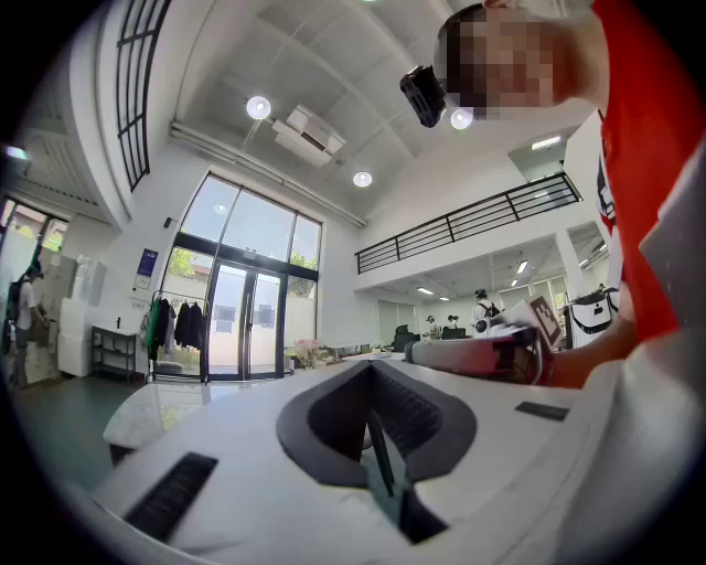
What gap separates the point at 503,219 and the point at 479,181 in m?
1.103

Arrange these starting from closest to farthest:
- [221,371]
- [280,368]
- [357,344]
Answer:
1. [221,371]
2. [280,368]
3. [357,344]

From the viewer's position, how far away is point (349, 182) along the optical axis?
4.666 meters

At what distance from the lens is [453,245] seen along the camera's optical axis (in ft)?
10.789

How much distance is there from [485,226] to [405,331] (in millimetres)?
2731

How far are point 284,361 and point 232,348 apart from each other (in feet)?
3.657

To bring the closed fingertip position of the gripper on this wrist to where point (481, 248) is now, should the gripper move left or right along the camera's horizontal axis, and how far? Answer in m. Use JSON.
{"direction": "right", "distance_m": 2.393}

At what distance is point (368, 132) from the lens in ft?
10.629

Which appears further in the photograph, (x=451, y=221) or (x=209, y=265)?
(x=451, y=221)

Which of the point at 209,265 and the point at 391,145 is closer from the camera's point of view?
the point at 209,265

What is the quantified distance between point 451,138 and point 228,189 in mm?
5904

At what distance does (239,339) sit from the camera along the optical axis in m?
2.711

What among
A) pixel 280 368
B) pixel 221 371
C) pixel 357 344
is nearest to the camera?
pixel 221 371

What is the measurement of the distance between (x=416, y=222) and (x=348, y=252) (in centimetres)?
212.9

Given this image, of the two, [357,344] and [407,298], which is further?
[407,298]

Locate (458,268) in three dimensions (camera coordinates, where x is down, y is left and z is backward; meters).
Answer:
(-0.232, -2.217, -3.513)

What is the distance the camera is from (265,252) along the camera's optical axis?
3.447 meters

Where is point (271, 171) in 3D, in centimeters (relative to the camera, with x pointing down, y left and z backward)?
(-251.2, 209.5, -323.1)

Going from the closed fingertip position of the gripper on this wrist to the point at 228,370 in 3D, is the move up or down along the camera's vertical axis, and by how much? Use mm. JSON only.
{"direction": "down", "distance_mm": 1668}

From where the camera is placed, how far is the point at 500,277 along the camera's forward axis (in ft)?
12.858

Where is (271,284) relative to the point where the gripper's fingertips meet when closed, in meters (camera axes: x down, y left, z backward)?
(0.066, 2.001, -3.335)

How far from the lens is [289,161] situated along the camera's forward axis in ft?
12.299

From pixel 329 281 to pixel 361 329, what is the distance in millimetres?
1649

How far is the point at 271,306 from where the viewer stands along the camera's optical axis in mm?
3338

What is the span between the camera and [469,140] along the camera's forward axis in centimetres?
319.7

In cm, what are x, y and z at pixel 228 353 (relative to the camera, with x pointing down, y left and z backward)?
(141.6, 250.2, -250.4)

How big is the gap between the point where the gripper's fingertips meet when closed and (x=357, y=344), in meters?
4.293
